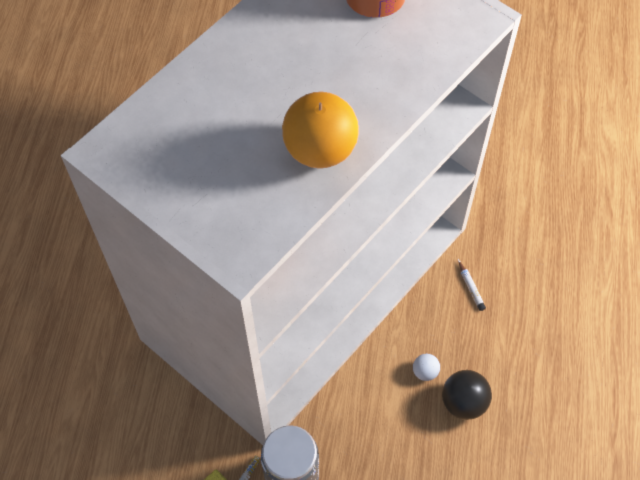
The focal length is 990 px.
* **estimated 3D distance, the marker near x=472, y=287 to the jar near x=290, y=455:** 0.4 m
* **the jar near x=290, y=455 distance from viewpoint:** 1.3 m
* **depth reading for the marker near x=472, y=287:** 1.5 m
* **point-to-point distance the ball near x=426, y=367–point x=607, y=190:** 0.5 m
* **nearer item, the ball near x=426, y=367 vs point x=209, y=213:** point x=209, y=213
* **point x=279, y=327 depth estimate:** 1.1 m
